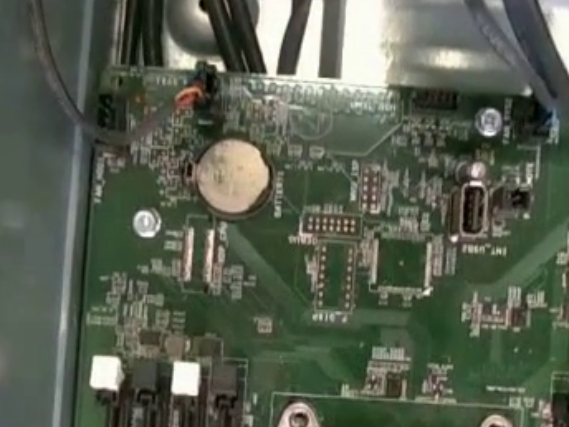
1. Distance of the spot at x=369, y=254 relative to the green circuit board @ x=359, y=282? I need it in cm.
Looks like 0.8 centimetres.
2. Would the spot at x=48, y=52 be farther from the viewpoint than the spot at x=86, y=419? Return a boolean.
false
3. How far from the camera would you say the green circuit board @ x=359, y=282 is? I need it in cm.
18.3 centimetres.
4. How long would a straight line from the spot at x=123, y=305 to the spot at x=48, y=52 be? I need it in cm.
They're about 7.0 centimetres apart.
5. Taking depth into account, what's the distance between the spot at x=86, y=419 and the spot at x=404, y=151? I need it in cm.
Best guess: 11.6 centimetres.
